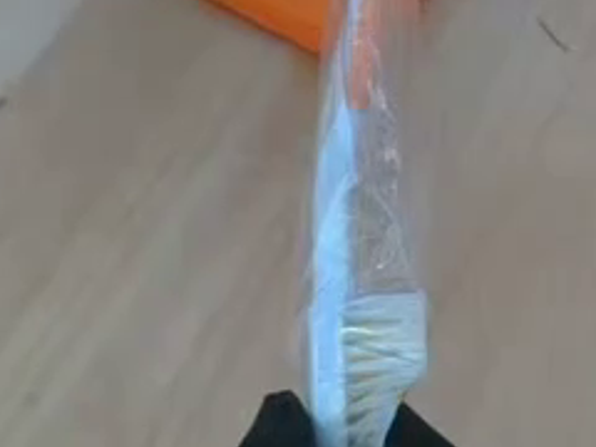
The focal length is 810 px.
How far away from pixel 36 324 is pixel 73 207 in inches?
1.31

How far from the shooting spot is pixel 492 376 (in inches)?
6.86

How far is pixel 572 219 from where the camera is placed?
0.187 m

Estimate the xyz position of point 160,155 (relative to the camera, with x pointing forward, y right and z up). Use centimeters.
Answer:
(21.6, -3.7, 1.8)

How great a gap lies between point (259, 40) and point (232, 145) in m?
0.033

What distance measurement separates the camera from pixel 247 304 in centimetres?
19.2

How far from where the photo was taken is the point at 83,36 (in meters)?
0.239

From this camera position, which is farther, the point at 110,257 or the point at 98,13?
the point at 98,13

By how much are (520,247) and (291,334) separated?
0.056 m

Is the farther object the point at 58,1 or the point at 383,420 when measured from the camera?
the point at 58,1

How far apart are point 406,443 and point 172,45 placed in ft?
0.550

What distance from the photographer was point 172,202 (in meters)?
0.208

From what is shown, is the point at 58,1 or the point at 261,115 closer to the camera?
the point at 261,115

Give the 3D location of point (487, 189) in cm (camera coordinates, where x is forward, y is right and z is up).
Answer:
(19.4, 4.5, 0.8)

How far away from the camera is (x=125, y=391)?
0.618 ft

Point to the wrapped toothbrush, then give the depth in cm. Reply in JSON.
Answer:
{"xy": [358, 204], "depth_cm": 11.7}

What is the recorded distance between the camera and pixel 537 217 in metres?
0.188

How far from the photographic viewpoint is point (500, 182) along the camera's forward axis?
19.4 cm
